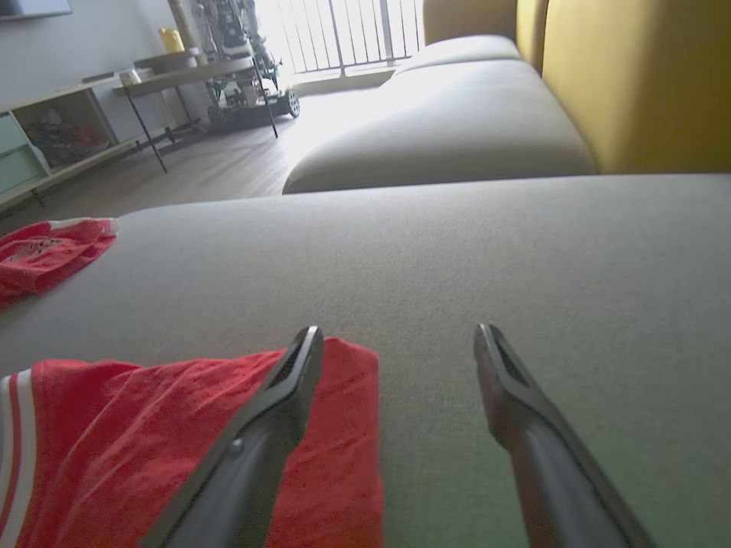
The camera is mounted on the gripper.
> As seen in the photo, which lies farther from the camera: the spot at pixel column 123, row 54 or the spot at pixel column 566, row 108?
The spot at pixel column 123, row 54
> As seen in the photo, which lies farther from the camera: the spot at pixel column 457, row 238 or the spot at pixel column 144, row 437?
The spot at pixel column 457, row 238
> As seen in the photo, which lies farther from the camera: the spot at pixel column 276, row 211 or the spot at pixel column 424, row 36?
The spot at pixel column 424, row 36
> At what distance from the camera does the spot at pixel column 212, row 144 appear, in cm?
253.4 cm
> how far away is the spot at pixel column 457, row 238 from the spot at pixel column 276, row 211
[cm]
23.5 cm
